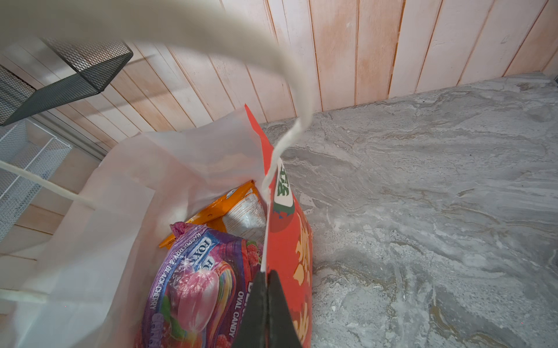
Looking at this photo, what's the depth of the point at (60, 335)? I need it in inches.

Roughly 5.3 inches.

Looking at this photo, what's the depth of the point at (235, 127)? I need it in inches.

Roughly 5.7 inches.

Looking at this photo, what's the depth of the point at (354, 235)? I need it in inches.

Roughly 12.3 inches.

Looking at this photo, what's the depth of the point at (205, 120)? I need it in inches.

Roughly 21.4 inches.

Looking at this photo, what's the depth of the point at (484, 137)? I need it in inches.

Roughly 12.6 inches.

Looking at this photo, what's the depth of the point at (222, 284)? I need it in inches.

Roughly 6.9 inches.

